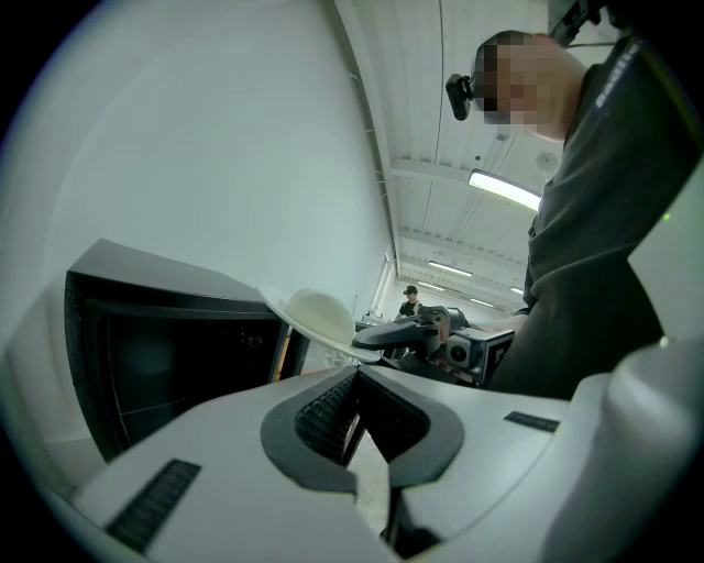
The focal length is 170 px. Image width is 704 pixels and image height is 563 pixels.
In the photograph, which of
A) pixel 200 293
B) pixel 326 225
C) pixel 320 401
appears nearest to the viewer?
pixel 320 401

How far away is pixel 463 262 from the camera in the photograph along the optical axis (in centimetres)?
367.3

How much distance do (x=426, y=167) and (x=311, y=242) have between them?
1690mm

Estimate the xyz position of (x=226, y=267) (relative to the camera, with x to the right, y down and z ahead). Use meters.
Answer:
(-0.586, -0.063, 0.652)

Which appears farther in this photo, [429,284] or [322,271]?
[429,284]

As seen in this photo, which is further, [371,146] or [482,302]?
[482,302]

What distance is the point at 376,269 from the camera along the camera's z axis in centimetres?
316.3

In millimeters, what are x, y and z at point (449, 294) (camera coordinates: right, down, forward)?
(2913, 387, 4664)

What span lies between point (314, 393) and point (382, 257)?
3317mm

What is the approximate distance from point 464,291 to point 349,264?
4311 millimetres

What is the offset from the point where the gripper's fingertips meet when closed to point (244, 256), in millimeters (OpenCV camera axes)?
(-547, -176, 622)

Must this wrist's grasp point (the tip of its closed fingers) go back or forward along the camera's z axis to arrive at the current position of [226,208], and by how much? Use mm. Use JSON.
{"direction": "forward", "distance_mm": 460}

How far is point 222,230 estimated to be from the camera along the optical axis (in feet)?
1.93

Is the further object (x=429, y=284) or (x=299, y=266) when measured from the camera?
(x=429, y=284)

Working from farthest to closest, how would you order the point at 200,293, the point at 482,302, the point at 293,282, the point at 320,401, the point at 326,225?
1. the point at 482,302
2. the point at 326,225
3. the point at 293,282
4. the point at 200,293
5. the point at 320,401

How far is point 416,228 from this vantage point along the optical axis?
3363mm

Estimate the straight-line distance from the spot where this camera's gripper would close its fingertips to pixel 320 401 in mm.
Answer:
47

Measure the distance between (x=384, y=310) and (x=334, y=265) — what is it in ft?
11.67

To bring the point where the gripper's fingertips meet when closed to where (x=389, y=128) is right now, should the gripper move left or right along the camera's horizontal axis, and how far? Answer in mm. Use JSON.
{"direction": "right", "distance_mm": 389}

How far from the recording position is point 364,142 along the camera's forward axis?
1445 mm

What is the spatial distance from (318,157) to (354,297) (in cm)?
186.9

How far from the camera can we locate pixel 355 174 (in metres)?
1.50

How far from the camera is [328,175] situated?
113.0 cm

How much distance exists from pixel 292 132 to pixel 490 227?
10.109 ft

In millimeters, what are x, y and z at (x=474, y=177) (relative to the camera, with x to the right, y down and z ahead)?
(1172, -1012, 1248)

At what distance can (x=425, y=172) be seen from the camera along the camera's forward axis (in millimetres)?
1696

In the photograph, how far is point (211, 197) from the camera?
19.44 inches
